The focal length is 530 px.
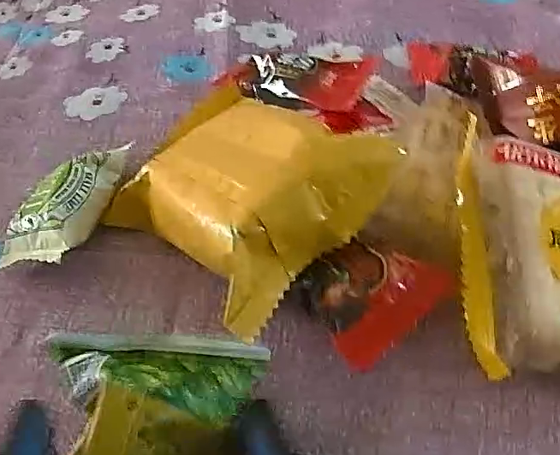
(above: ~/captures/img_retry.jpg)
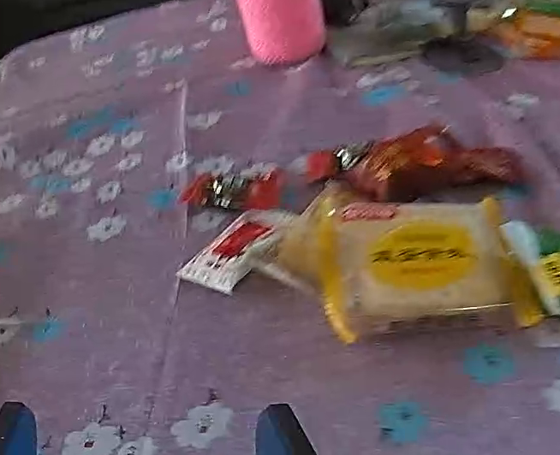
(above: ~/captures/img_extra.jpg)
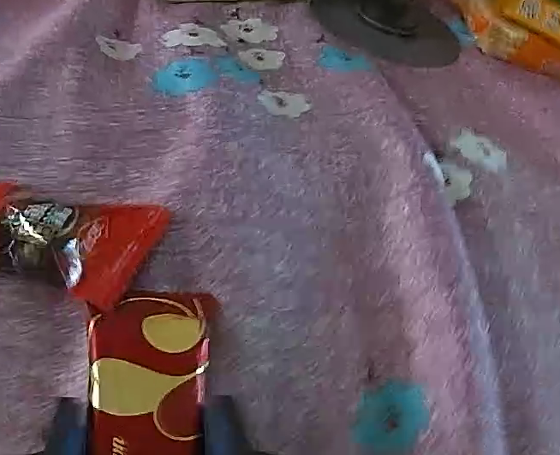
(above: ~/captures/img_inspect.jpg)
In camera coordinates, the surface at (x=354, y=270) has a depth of 15.7 centimeters.
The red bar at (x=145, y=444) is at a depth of 10.3 centimeters.
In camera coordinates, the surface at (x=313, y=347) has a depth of 14.0 centimeters.
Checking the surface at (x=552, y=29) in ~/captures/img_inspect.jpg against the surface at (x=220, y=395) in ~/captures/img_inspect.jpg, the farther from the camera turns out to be the surface at (x=552, y=29) in ~/captures/img_inspect.jpg.
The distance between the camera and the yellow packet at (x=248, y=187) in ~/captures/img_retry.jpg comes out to 12.4 centimeters.
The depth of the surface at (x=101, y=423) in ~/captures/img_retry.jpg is 9.6 centimeters.
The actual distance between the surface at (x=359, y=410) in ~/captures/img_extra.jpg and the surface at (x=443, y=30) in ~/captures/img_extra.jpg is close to 39.7 centimeters.
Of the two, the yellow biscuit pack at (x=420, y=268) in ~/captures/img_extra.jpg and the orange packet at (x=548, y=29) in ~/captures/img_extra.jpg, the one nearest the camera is the yellow biscuit pack.
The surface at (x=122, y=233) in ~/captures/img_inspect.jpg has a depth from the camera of 14.1 centimeters.
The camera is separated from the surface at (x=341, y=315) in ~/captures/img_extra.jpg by 23.3 centimeters.
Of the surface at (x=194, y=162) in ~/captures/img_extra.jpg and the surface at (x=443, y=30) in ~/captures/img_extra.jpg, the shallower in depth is the surface at (x=194, y=162) in ~/captures/img_extra.jpg.
